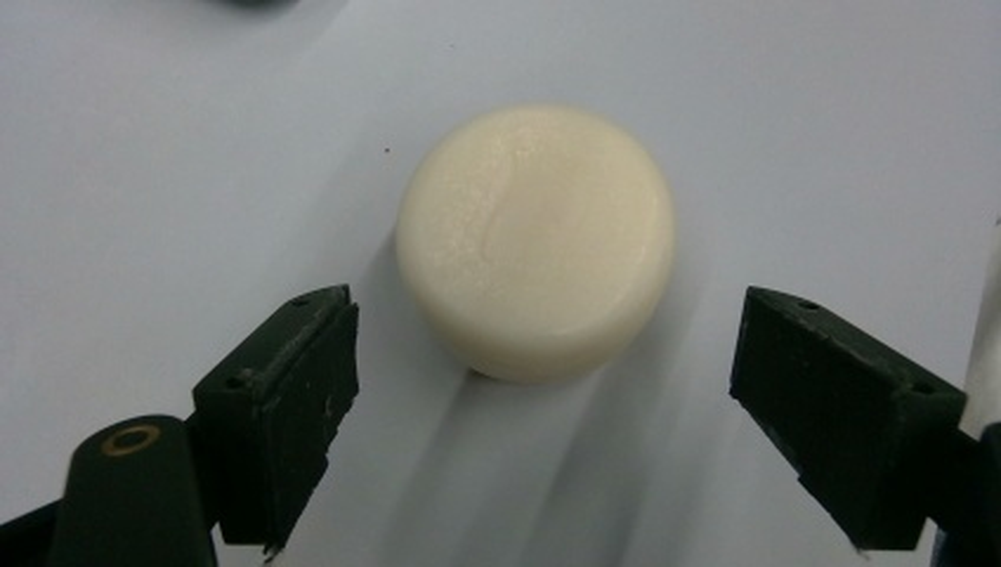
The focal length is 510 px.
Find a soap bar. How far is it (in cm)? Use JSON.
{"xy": [537, 237], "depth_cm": 11.1}
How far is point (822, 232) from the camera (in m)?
0.146
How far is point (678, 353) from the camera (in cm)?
13.6
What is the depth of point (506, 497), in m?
0.126
